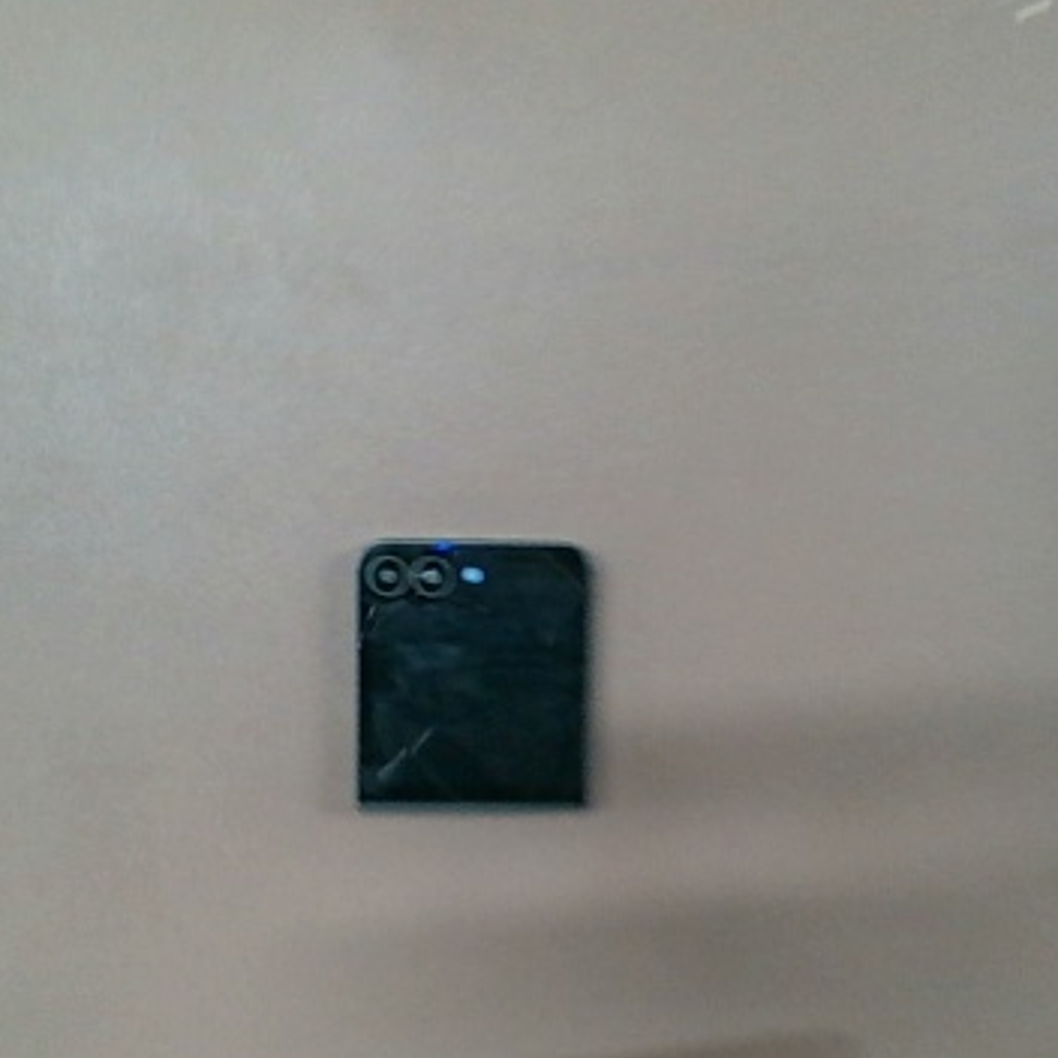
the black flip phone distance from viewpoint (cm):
36.6
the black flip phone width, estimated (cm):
7.2
